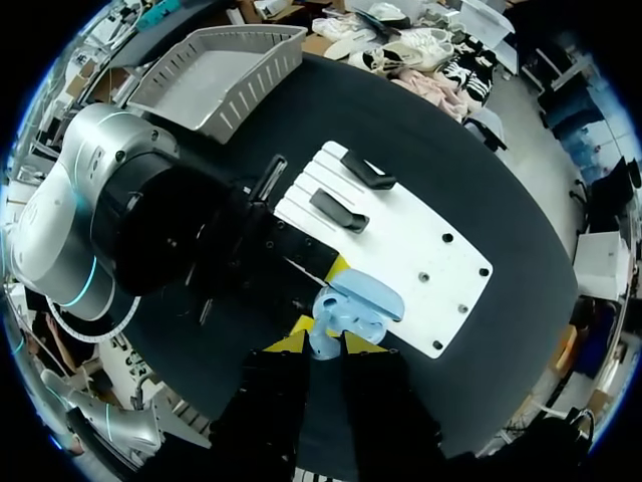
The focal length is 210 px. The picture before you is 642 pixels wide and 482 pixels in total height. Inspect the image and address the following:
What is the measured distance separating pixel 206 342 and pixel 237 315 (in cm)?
8.2

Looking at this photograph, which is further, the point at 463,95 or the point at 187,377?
the point at 463,95

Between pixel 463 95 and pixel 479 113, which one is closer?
pixel 463 95

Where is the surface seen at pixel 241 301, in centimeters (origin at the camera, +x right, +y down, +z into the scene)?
(-11.4, 6.7, 26.5)

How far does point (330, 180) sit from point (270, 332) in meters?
0.21

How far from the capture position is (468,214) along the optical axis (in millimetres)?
249

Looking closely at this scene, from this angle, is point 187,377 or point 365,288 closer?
point 365,288

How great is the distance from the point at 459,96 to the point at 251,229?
30.79 inches

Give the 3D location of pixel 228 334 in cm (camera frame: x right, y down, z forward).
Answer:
(-14.0, 11.9, 26.6)

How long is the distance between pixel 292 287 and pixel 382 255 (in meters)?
0.15

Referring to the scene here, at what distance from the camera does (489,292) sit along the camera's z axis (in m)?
0.24

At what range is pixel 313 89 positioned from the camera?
0.873 feet

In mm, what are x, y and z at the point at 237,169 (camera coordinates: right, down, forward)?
(-127, -119, 269)

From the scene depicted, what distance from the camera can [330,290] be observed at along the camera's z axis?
0.12 metres

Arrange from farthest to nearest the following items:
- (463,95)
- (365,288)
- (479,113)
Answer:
(479,113)
(463,95)
(365,288)

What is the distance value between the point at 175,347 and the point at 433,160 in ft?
1.68

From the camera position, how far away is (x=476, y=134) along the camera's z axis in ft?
2.46

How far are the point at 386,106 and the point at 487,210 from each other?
0.22 metres

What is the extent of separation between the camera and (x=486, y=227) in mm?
247

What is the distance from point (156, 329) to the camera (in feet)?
0.90

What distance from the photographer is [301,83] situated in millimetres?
268

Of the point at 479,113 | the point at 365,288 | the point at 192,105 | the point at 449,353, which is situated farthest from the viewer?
the point at 479,113

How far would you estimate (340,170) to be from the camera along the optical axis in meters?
0.25
